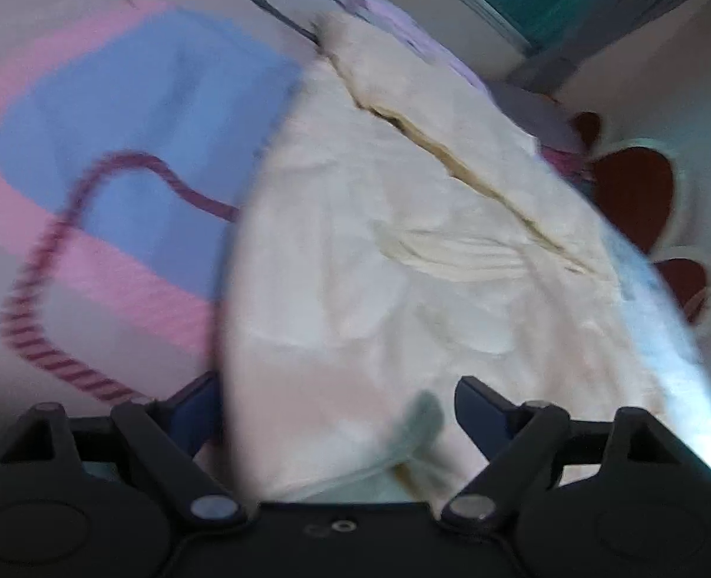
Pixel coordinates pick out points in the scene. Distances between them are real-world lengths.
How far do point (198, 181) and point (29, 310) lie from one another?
0.110 m

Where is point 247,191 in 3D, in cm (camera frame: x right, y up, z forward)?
(-5.5, 5.0, 21.8)

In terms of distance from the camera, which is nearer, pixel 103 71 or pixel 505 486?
pixel 505 486

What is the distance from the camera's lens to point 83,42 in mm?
204

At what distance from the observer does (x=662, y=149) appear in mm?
1593

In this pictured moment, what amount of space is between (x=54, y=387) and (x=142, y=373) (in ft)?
0.109

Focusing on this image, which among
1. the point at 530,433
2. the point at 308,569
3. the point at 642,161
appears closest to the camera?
the point at 308,569

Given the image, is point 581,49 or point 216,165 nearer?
point 216,165

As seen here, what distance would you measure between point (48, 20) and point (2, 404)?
0.244 m

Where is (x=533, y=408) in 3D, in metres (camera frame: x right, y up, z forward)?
(0.045, -0.030, 0.104)

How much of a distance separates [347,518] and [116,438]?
2.30 inches

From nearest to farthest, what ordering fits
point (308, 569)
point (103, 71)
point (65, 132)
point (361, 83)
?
1. point (308, 569)
2. point (65, 132)
3. point (103, 71)
4. point (361, 83)

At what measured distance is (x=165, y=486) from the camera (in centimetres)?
6.5

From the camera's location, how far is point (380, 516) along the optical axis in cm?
6.2

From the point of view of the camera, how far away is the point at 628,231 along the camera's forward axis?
1637 millimetres

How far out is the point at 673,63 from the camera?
5.609 feet

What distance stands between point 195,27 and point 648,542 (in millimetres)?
380

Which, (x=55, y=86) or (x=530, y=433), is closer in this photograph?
(x=530, y=433)

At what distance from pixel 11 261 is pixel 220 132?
0.481ft

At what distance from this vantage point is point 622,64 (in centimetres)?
191.7

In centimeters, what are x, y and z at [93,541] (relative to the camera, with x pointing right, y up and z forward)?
(-3.7, -3.6, 4.7)

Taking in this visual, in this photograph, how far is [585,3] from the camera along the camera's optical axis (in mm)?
1688

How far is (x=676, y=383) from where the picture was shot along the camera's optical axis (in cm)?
69.4
